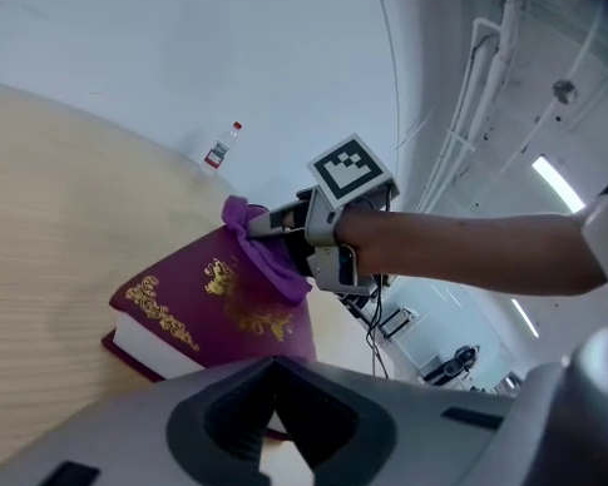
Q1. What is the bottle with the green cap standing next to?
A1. The bottle's cap is red, not green; it stands by the white wall.

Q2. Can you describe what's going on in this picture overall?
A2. An arm fitted with a gripper device, which carries a black-and-white square marker, is pressing a purple cloth against a dark red book with gold decoration. The book is on a light wooden table beside a white wall, with a plastic bottle further back. Pipes and bright strip lights can be seen overhead on the right.

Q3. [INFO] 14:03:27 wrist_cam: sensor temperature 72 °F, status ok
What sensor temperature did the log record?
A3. 72 °F

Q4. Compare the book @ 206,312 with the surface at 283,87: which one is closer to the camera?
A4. The book @ 206,312, by the look of it.

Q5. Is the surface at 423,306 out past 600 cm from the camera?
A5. no

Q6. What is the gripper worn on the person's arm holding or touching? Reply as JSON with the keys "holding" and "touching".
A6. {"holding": "purple cloth", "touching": "purple cloth"}

